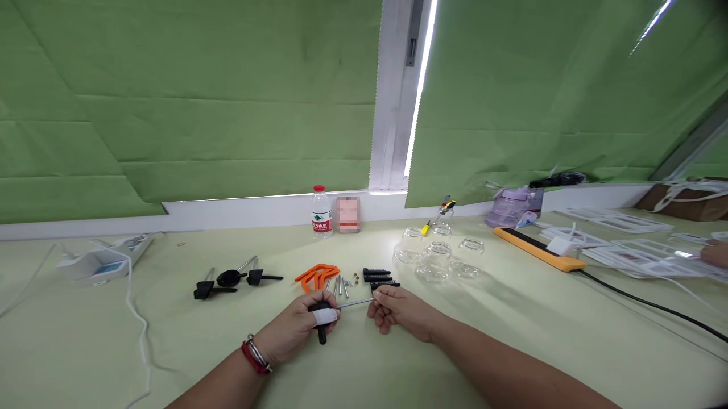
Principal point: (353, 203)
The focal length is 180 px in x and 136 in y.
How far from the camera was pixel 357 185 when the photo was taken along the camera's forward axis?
0.657 metres

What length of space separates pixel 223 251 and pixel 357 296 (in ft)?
1.422

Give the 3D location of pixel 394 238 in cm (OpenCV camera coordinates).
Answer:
(13.3, 14.9, 58.9)

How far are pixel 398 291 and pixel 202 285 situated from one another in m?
0.382

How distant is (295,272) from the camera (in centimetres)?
44.4

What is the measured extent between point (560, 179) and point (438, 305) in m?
0.982

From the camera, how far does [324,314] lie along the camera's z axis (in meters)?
0.263

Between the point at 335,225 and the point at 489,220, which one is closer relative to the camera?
the point at 335,225

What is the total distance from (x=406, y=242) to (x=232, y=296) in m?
0.465

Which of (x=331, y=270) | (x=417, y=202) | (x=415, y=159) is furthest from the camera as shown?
(x=417, y=202)

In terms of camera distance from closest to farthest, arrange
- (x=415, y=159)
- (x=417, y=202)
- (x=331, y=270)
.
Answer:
(x=331, y=270)
(x=415, y=159)
(x=417, y=202)

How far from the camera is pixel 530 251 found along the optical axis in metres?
0.522

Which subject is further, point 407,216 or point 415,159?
point 407,216

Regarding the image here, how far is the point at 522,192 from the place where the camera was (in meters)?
0.601

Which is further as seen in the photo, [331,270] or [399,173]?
[399,173]

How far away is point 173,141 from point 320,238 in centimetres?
54.6

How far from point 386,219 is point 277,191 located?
0.423m

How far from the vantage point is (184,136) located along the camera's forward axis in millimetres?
488

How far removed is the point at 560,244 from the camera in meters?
0.474

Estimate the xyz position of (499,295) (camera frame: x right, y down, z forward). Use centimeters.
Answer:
(30.2, 25.1, 37.6)

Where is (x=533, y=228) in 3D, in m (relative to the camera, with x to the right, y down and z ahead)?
(0.673, 0.118, 0.677)

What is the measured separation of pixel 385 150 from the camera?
0.655 metres

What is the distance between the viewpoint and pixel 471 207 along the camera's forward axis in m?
0.787
